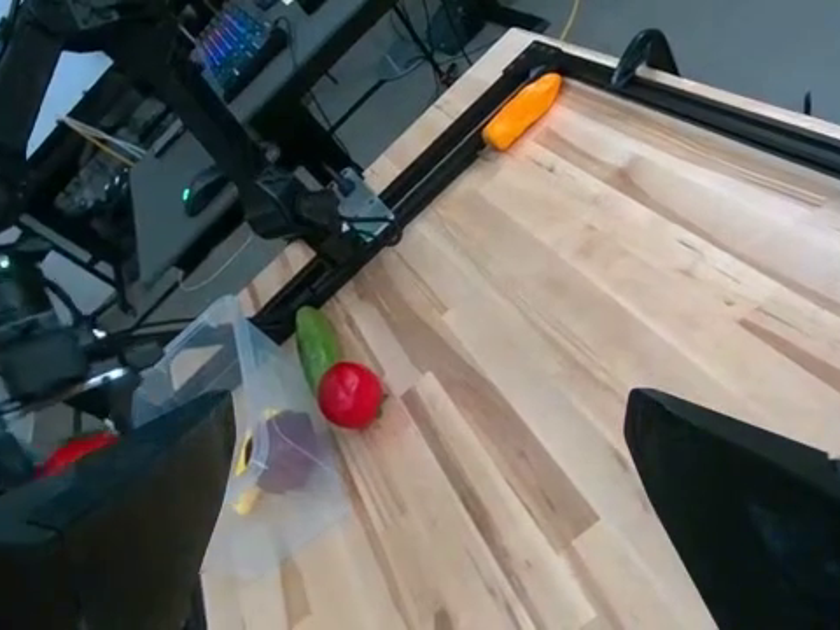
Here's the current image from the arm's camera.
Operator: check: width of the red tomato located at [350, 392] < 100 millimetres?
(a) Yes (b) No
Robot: (a)
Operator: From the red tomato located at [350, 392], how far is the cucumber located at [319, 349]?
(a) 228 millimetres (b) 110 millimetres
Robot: (b)
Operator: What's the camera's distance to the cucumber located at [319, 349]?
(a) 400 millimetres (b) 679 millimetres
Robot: (b)
